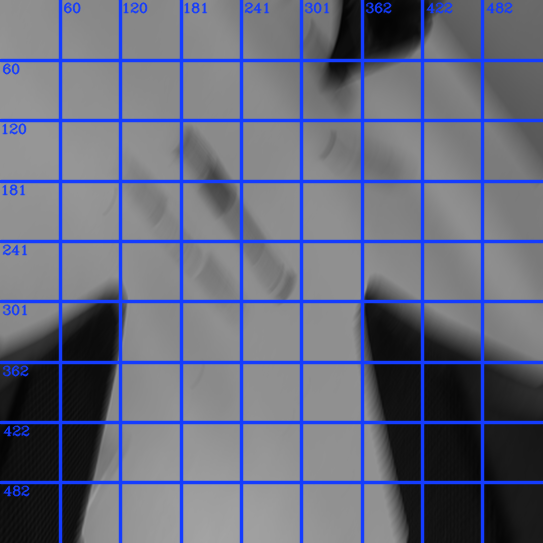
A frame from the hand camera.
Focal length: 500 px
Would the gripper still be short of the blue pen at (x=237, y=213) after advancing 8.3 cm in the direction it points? yep
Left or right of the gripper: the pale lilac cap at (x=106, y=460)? left
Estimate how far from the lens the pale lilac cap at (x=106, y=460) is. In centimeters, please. 29
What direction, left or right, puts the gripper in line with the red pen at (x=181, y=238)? left
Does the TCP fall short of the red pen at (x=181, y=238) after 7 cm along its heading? yep
